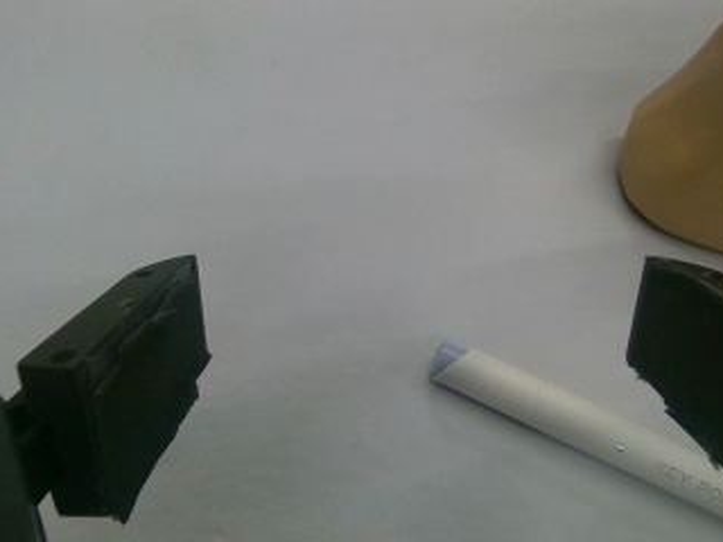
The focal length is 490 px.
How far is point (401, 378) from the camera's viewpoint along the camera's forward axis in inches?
5.50

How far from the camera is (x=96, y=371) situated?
0.06 m

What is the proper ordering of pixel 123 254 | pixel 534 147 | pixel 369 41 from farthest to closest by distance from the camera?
pixel 369 41, pixel 534 147, pixel 123 254

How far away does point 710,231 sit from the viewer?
0.17 metres

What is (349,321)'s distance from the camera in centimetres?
14.7

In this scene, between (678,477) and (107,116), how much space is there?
21.4 cm

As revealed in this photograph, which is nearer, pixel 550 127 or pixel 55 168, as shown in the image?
pixel 55 168

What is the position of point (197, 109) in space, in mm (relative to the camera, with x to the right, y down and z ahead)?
(-62, -62, 187)

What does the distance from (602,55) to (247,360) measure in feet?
0.79

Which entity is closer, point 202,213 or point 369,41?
point 202,213

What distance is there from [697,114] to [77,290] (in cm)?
20.3

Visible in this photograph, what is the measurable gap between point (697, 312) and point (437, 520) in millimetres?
77

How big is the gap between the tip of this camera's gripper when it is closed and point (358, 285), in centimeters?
4.5

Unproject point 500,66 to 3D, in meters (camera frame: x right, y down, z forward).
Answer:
(0.067, -0.098, 0.233)

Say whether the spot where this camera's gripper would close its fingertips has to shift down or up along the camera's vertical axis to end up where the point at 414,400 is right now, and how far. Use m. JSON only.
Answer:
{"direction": "down", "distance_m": 0.034}

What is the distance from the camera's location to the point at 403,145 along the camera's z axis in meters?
0.19

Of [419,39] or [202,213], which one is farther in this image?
[419,39]

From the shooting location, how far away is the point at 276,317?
5.70 inches

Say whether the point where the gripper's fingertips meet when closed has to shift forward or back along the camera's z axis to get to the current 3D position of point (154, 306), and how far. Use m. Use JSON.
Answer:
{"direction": "back", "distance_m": 0.038}

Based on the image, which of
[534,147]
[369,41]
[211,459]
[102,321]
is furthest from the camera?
[369,41]

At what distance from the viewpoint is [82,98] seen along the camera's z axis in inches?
7.14

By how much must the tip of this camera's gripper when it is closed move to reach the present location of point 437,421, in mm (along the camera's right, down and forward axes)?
(10, 39, 23)

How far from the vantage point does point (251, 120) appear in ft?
0.62

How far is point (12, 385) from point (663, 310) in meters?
0.15

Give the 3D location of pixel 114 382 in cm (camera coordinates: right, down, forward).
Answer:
(-3.1, 1.4, 6.2)

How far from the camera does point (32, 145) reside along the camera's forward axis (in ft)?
0.55
